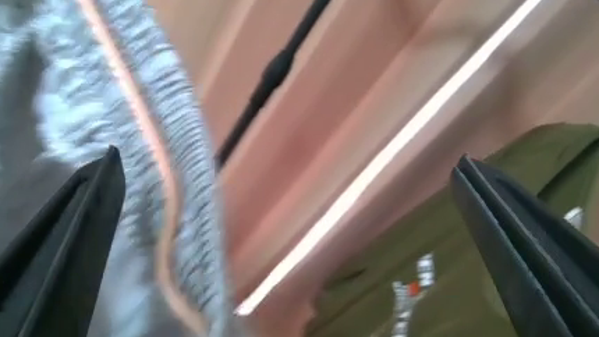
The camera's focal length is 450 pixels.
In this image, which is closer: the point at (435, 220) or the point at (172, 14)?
point at (435, 220)

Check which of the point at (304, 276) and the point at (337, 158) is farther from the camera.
point at (304, 276)

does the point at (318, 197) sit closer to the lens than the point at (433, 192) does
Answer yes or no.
No

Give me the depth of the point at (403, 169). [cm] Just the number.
69.8

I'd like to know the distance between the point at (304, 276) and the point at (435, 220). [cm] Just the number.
35.9

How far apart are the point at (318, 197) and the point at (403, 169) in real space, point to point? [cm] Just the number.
17.0

